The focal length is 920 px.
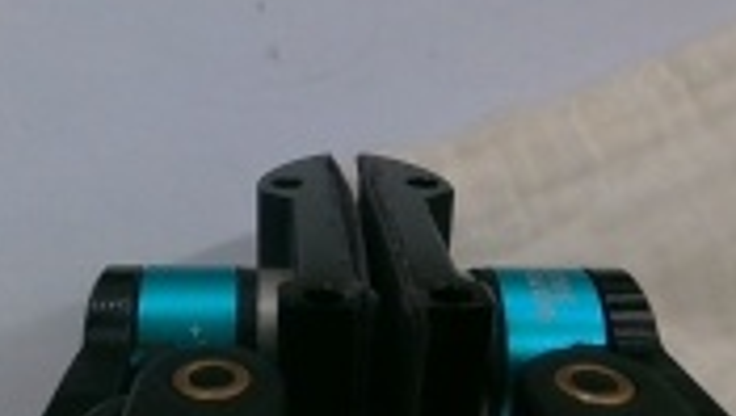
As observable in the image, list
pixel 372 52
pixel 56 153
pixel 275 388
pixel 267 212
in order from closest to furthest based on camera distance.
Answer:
pixel 275 388 → pixel 267 212 → pixel 56 153 → pixel 372 52

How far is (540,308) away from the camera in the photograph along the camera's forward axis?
87 millimetres

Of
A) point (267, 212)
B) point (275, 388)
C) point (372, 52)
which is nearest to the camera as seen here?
point (275, 388)

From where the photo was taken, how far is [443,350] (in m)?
0.081

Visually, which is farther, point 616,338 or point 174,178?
point 174,178

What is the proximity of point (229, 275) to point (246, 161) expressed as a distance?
7.7 cm

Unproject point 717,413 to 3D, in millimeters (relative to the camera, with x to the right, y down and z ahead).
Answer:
(29, 17, 80)

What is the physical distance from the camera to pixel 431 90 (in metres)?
0.181

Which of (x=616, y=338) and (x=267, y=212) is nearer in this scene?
(x=616, y=338)

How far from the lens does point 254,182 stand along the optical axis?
0.161 meters

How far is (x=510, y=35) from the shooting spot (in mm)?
193

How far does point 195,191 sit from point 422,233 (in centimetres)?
7.4

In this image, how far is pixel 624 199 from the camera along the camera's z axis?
0.580 feet

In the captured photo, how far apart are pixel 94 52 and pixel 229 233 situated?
46mm

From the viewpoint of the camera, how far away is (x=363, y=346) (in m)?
0.083

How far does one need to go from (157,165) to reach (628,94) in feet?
0.316

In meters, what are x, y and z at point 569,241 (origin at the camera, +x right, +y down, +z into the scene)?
(0.035, 0.006, 0.169)

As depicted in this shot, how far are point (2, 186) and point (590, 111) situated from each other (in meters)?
0.113

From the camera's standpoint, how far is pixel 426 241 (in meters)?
0.092

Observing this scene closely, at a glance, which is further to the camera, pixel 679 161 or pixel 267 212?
pixel 679 161

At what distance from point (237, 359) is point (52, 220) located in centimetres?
8.6

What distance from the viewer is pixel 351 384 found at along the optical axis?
0.082 m

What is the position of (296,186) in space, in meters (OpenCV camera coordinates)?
(-0.009, -0.003, 0.112)
